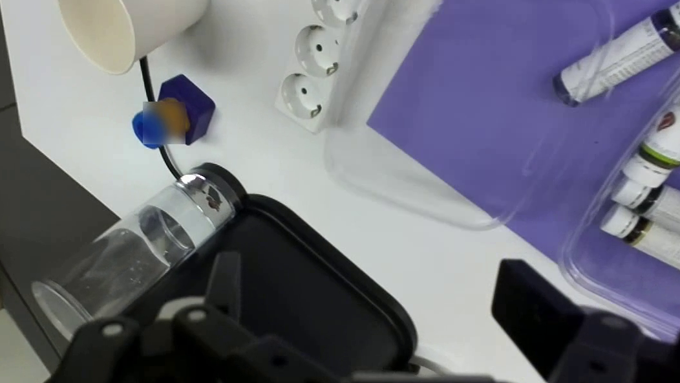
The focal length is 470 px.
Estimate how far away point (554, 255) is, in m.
0.383
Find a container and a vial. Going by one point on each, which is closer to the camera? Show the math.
Container: at (495, 162), depth ≈ 36.8 cm
Vial: at (648, 43), depth ≈ 25.7 cm
Comparison: 25.7 < 36.8
Closer: vial
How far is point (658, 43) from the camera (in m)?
0.254
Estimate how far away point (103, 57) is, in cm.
41.1
